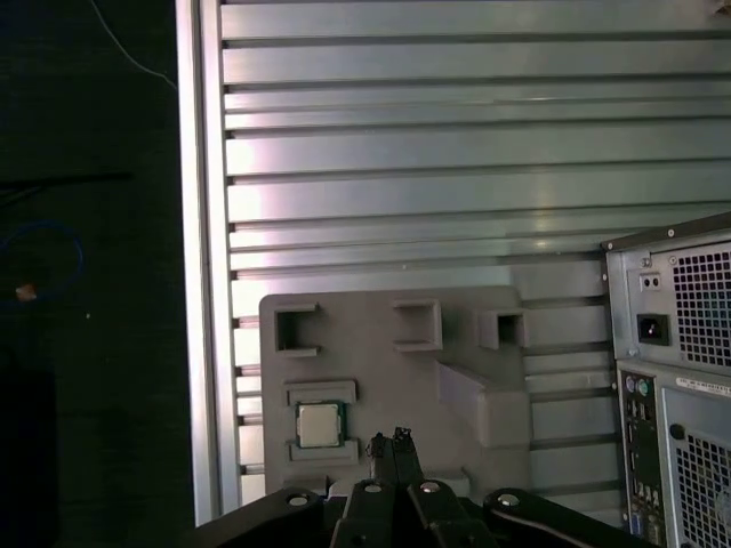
Give me the range from the camera to the spot at (67, 54).
Answer: In this image, the depth of the spot at (67, 54) is roughly 48.4 inches.
distance camera the spot at (26, 274)
Answer: The spot at (26, 274) is at a depth of 46.9 inches.
How much farther from the viewer is the spot at (569, 169) than the spot at (653, 509)?
Answer: In this image, the spot at (569, 169) is behind the spot at (653, 509) by roughly 2.3 inches.
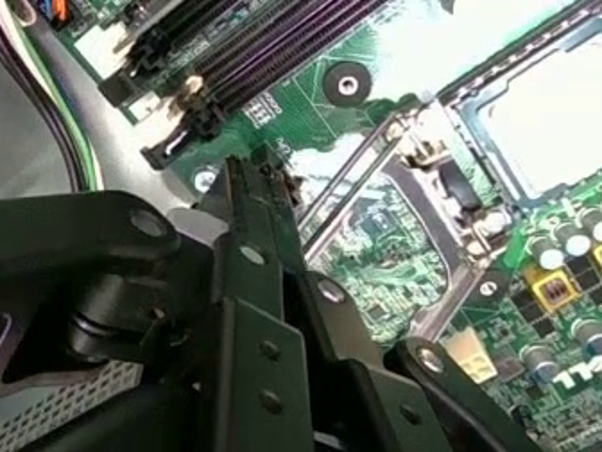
Give me the range from the camera to the spot at (131, 36).
Answer: In this image, the depth of the spot at (131, 36) is roughly 5.5 inches.
distance camera the spot at (362, 31)
Answer: The spot at (362, 31) is at a depth of 7.0 inches.
How much farther from the viewer is the spot at (558, 350) than the spot at (291, 246)?
Answer: In this image, the spot at (558, 350) is behind the spot at (291, 246) by roughly 3.6 inches.
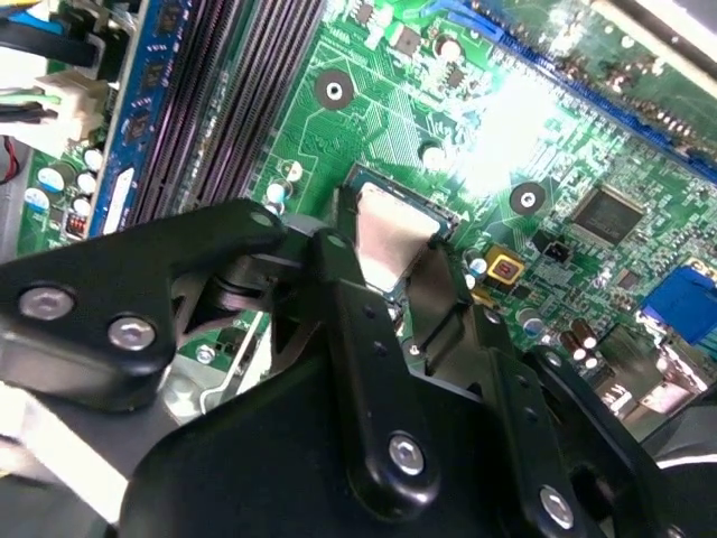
Give me the range from the camera to the spot at (434, 364).
Answer: In this image, the depth of the spot at (434, 364) is roughly 5.0 inches.
distance camera the spot at (360, 65)
Answer: The spot at (360, 65) is at a depth of 5.3 inches.
